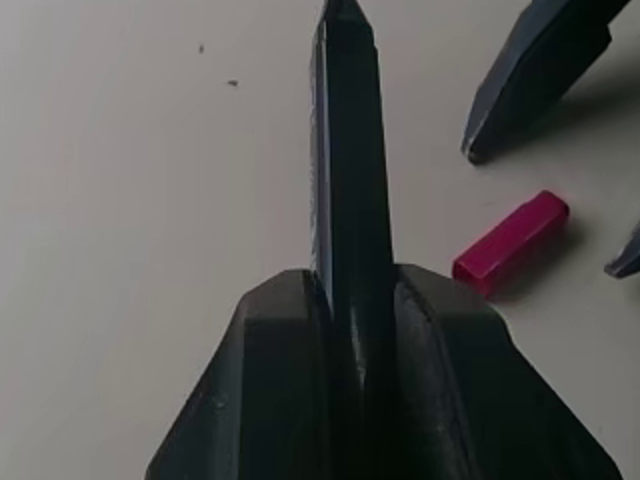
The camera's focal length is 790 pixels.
Please compute the straight-line distance between the point at (607, 465) and the point at (53, 259). Answer in metres. A rough figure will do. Return JSON.
=> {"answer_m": 0.16}
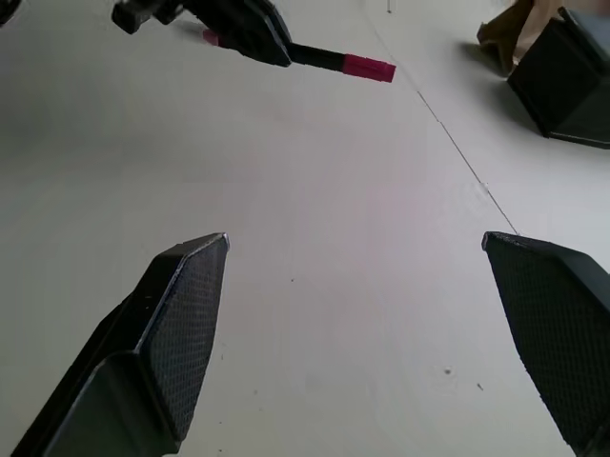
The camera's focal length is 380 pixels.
Please compute the straight-line distance between the point at (379, 16) and the point at (302, 268). Answer in metres. A rough figure will do. Return JSON.
=> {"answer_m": 0.45}
